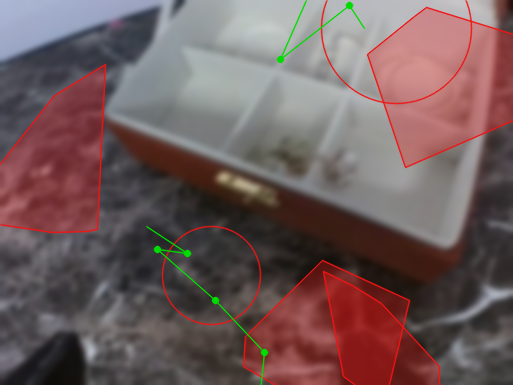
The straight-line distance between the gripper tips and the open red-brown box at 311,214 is 122 millimetres.
